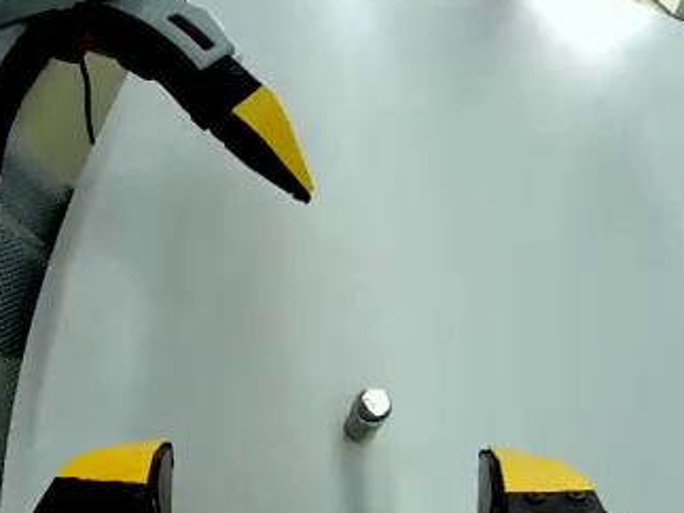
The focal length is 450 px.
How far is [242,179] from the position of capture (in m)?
0.298

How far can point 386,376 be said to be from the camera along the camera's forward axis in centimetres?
23.5

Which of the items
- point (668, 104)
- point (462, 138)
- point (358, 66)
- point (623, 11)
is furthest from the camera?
point (623, 11)

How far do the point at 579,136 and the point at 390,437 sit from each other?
304 millimetres

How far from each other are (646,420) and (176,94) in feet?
1.051

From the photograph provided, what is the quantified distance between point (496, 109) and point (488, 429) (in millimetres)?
265

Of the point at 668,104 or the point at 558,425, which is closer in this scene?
the point at 558,425

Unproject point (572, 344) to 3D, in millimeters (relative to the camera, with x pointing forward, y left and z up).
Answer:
(250, -144, -55)

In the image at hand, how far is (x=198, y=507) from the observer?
0.189 metres

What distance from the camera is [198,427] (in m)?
0.211

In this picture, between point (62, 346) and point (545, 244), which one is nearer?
point (62, 346)

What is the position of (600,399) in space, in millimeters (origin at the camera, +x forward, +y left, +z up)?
(231, -157, -87)

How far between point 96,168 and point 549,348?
13.19 inches

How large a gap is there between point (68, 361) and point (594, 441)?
308 mm

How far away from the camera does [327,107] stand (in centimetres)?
34.3

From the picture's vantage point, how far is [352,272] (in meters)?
0.266

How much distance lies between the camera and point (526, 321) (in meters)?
0.256

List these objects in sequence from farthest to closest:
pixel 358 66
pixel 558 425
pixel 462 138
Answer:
pixel 358 66 > pixel 462 138 > pixel 558 425

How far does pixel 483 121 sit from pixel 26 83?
1.068 feet

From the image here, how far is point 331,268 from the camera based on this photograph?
26.7 centimetres

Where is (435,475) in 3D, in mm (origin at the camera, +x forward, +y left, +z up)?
(207, -49, -112)

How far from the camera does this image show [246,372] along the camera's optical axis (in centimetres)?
23.0

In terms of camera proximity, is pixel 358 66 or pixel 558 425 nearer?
pixel 558 425
